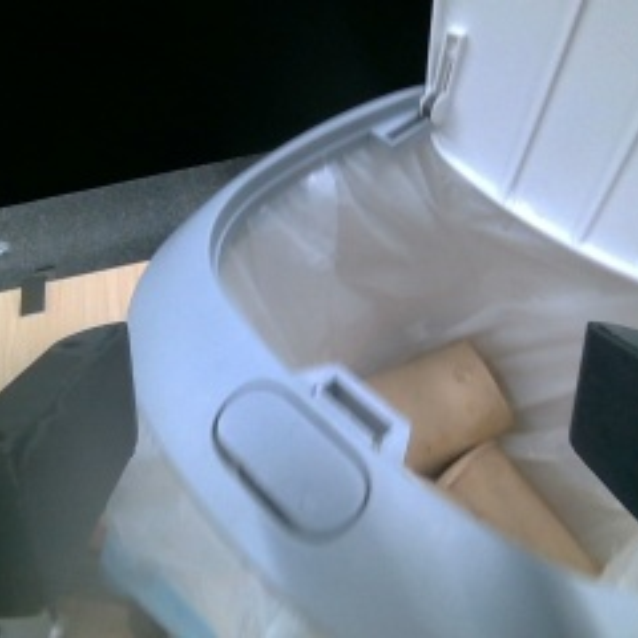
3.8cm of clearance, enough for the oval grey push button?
yes

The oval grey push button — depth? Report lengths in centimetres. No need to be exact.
Around 13cm.

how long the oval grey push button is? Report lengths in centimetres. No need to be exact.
I'd put the oval grey push button at 4cm.

